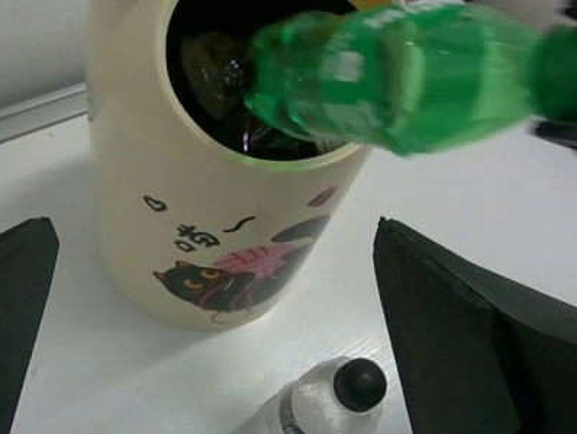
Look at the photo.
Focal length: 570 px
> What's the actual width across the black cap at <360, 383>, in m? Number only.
0.031
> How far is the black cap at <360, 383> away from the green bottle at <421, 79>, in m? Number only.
0.227
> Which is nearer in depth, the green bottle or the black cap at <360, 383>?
green bottle
